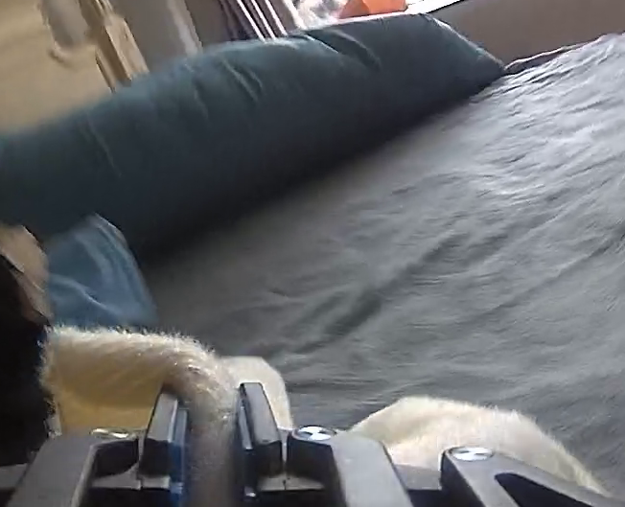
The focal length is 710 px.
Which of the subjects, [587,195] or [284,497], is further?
[587,195]

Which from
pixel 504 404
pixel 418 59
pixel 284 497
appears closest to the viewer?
pixel 284 497

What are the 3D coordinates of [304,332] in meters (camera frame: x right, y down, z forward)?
(-0.007, 0.071, 0.652)

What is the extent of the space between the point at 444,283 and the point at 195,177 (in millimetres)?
541

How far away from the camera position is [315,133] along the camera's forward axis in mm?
1160

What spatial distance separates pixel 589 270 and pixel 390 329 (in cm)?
16.7

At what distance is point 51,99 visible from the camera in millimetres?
1812

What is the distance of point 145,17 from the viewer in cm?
245.0

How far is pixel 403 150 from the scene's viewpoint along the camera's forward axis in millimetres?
1147

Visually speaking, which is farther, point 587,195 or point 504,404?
point 587,195

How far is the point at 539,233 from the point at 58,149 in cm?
69.9

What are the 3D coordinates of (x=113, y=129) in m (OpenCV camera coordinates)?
(-0.293, -0.185, 1.024)

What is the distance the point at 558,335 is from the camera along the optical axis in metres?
0.452

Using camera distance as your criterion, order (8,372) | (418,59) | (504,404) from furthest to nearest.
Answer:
(418,59), (8,372), (504,404)

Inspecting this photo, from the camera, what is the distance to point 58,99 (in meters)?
1.839

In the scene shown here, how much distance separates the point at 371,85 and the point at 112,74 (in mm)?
1123

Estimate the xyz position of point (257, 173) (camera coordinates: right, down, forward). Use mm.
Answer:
(-86, -125, 1117)

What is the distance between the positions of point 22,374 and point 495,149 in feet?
2.164

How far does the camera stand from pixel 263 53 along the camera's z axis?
1185mm

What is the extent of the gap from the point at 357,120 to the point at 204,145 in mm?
280

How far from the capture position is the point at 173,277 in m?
1.023
